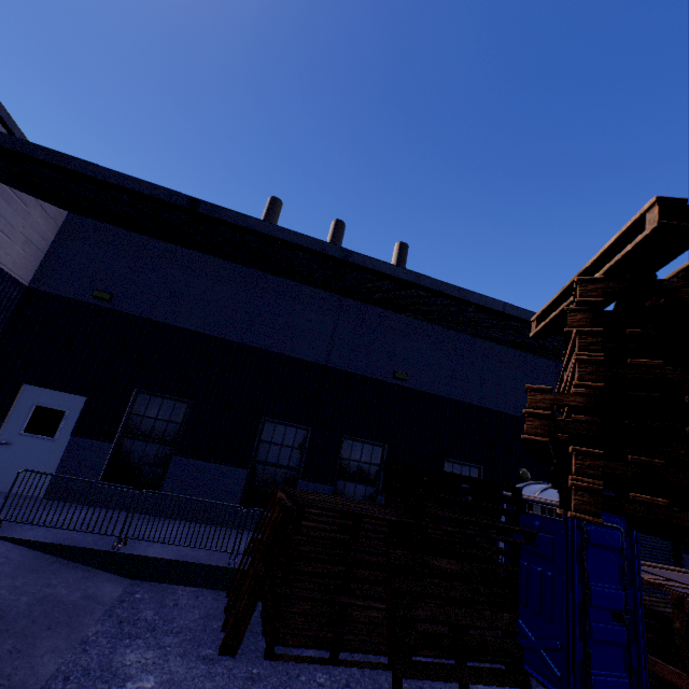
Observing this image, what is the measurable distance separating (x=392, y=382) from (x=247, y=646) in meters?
7.93

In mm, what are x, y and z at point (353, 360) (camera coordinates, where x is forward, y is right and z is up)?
(11352, 302, -514)

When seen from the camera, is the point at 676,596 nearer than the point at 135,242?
Yes

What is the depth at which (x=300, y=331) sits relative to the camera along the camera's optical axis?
1113 cm

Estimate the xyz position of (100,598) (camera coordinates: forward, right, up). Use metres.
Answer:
(5.12, -3.62, -3.77)

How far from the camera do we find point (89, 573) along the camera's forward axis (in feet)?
18.6

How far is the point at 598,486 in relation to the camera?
2.17 metres

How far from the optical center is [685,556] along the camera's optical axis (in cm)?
1280

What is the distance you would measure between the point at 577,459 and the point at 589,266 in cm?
158

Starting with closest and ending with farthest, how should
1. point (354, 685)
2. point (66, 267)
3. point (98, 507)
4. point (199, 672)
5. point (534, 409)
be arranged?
point (534, 409)
point (199, 672)
point (354, 685)
point (98, 507)
point (66, 267)

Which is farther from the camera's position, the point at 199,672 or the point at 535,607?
the point at 535,607

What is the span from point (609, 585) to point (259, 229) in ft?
25.4

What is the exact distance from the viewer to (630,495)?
6.82 ft

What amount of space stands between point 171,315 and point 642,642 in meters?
12.2

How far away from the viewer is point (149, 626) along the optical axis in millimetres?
4719

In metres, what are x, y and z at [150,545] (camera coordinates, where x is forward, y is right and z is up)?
(6.67, -3.76, -3.89)

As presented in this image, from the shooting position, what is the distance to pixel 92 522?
287 inches

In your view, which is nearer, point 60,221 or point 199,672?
point 199,672

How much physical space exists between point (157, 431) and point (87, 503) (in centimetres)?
218

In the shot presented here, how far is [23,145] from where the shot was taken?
171 inches

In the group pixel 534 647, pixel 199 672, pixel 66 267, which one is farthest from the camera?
pixel 66 267

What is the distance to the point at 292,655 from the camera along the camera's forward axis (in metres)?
4.73

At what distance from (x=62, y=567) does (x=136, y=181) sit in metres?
6.09
